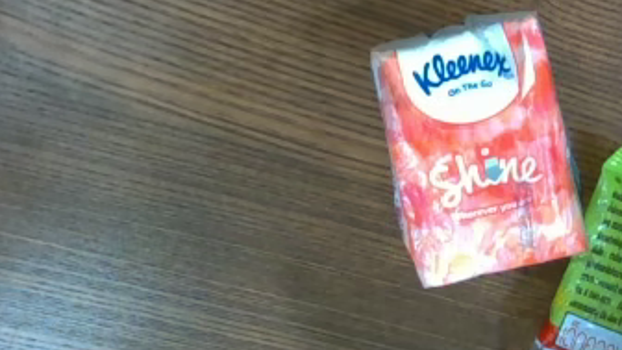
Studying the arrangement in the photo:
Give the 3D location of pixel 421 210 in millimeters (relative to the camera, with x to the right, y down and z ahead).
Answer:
(34, 11, 182)

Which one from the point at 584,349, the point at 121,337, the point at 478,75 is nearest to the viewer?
the point at 478,75

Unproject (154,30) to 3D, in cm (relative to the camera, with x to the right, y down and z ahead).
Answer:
(-5.1, -4.7, 20.3)

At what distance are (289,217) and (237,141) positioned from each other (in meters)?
0.032

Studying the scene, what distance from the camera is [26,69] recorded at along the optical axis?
205 mm

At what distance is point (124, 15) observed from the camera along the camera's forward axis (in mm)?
202

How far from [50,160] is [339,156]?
0.100 meters

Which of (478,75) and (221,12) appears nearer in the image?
(478,75)

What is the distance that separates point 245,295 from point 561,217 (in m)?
0.112

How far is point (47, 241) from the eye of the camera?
215mm

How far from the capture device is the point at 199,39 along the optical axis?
0.203m

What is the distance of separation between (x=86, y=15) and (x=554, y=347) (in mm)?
194

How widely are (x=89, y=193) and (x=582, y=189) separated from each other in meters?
0.174

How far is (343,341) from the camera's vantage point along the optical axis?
22.2cm

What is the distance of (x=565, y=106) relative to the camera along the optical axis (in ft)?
0.678

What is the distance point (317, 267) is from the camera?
0.217 metres

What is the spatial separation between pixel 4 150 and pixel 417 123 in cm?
14.0

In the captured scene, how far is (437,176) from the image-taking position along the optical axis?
0.179 metres

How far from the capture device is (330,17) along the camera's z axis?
20.2cm

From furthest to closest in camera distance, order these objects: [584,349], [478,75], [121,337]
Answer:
1. [121,337]
2. [584,349]
3. [478,75]

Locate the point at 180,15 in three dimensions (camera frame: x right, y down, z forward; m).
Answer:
(-0.043, -0.052, 0.202)

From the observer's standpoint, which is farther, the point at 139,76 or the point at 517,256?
the point at 139,76

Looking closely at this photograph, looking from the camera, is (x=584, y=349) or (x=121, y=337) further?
(x=121, y=337)
